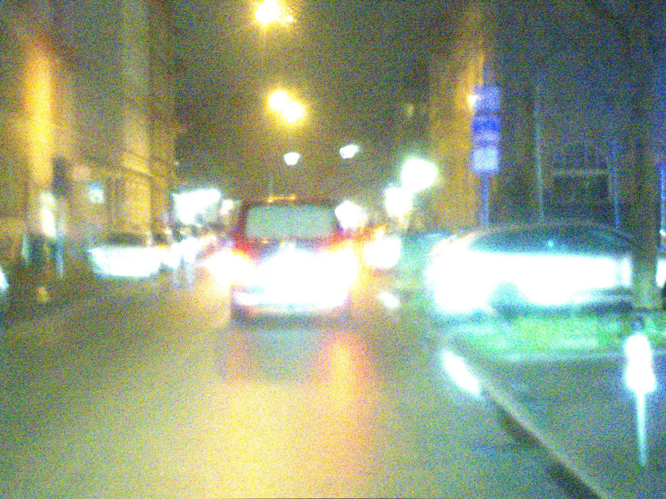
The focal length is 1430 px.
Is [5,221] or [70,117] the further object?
[70,117]

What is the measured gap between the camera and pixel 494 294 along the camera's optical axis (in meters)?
21.6

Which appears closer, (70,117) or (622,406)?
(622,406)

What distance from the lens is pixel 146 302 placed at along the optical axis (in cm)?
4077

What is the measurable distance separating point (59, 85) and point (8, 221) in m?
11.1

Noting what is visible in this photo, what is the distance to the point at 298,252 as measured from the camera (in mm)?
20723

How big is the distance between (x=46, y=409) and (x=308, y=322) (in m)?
9.05

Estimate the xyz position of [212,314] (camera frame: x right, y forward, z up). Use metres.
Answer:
(-1.99, 23.51, -1.06)

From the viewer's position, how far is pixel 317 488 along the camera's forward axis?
8638mm

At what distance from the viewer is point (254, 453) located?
9.70m

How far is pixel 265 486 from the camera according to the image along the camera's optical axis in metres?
8.47

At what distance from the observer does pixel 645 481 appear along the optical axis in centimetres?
873

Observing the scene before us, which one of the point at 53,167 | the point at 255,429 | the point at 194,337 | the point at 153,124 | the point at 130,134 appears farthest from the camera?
the point at 153,124

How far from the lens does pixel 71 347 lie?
17942 millimetres

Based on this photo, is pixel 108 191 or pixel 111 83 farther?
pixel 111 83

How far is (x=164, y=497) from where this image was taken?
26.6ft

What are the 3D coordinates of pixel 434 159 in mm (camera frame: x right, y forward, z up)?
(4636, 64909, 4094)

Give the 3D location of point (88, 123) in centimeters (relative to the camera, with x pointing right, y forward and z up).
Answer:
(-969, 5657, 498)

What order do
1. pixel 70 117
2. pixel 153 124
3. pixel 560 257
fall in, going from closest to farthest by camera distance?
pixel 560 257
pixel 70 117
pixel 153 124

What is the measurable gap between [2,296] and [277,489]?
12790mm

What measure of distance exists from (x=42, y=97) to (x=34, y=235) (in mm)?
4853

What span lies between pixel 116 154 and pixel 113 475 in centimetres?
4922

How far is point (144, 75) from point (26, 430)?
217 ft
